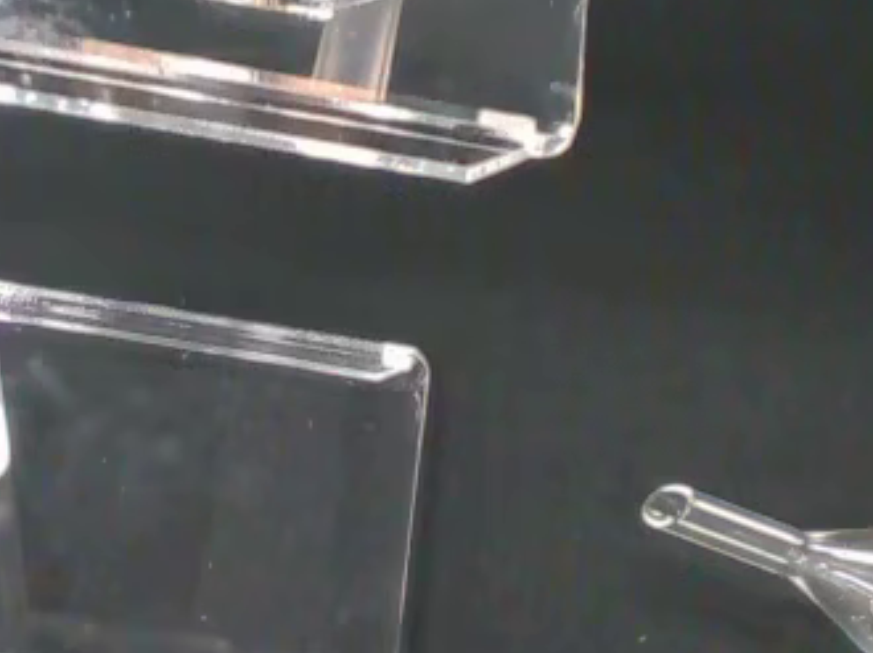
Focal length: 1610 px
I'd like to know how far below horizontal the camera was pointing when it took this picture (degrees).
56
